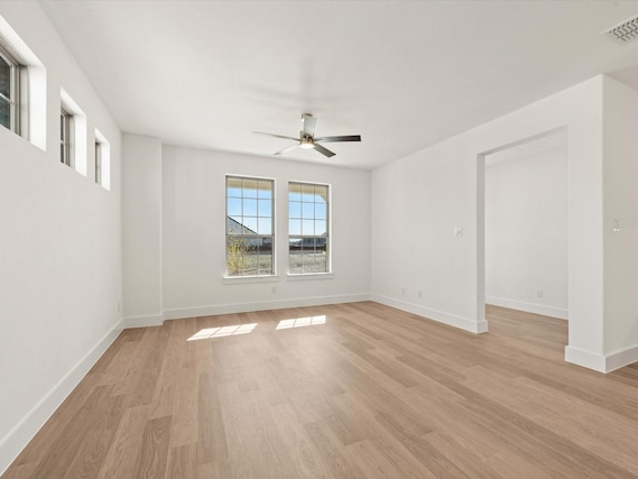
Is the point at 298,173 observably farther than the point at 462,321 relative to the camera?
Yes

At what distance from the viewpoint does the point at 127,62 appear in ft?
9.32

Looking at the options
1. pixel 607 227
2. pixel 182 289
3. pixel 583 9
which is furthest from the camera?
pixel 182 289

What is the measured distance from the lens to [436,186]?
198 inches

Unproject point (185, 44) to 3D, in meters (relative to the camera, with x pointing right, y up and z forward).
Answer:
(-1.08, 1.58, 2.53)

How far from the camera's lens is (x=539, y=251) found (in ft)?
17.3

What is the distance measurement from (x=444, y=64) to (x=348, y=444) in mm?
3113

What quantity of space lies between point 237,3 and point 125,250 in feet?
12.8

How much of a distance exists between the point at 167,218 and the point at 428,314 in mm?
4666

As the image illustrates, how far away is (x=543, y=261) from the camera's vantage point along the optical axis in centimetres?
523

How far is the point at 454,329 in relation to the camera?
441 centimetres

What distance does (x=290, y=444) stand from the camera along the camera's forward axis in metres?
1.91

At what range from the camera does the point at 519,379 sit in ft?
9.02

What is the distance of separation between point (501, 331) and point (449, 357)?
149cm

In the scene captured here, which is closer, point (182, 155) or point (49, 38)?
point (49, 38)

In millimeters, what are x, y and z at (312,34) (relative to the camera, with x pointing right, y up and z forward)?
(-47, 1572, 2360)

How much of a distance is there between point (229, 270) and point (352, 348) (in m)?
3.01

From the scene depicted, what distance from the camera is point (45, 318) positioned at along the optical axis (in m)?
2.21

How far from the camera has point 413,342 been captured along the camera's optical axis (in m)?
3.83

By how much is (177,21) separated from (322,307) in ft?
16.0

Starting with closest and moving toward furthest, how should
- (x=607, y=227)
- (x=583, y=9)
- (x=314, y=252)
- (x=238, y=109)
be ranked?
(x=583, y=9) → (x=607, y=227) → (x=238, y=109) → (x=314, y=252)

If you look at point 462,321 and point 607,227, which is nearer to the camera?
point 607,227

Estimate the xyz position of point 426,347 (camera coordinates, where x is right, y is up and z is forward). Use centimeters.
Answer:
(130, -130, 366)
